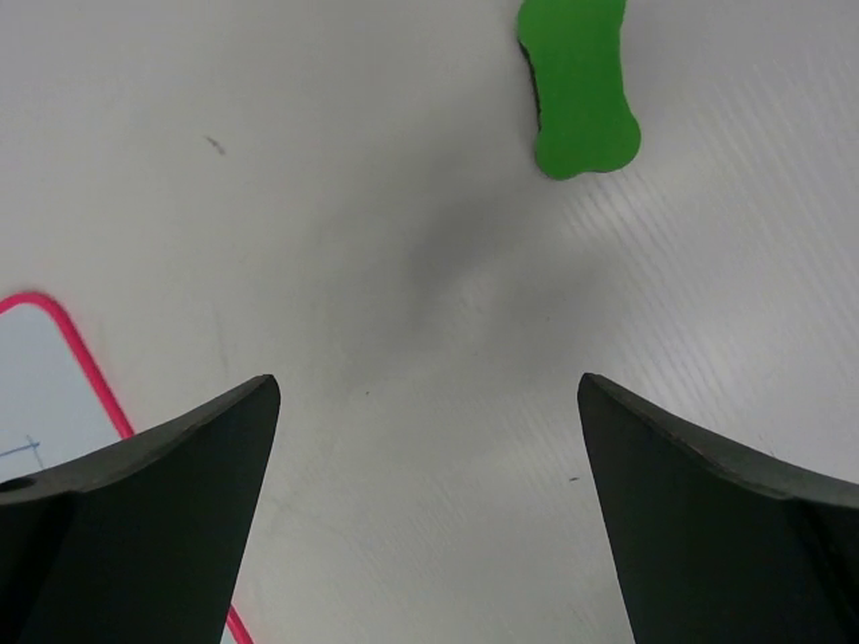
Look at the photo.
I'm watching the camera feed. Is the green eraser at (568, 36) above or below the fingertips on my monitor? Above.
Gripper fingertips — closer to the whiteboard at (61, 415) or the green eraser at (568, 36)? The green eraser.
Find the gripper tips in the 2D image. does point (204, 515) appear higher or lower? Lower.
